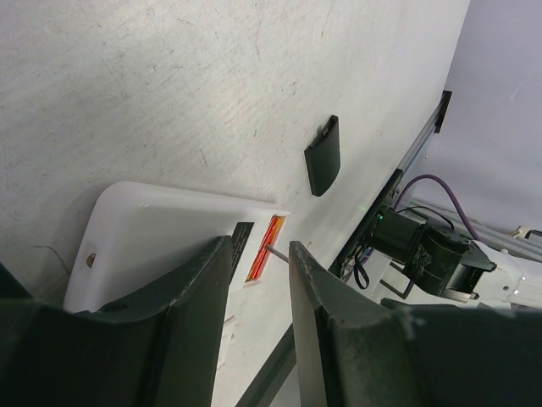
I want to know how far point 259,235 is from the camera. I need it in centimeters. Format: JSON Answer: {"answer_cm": 18.2}
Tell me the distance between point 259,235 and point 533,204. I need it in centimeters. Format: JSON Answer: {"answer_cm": 70.7}
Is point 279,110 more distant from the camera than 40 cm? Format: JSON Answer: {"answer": false}
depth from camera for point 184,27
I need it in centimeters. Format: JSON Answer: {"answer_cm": 11.2}
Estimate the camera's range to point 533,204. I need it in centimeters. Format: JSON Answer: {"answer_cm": 65.0}
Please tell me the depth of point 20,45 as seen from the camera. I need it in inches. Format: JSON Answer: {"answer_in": 3.1}
